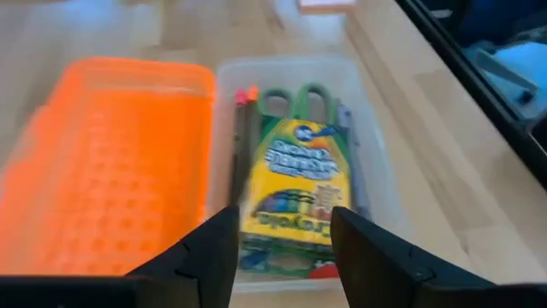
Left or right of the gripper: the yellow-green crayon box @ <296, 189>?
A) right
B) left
A)
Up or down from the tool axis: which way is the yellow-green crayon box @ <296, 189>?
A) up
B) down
B)
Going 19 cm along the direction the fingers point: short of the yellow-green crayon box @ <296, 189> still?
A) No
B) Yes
A)
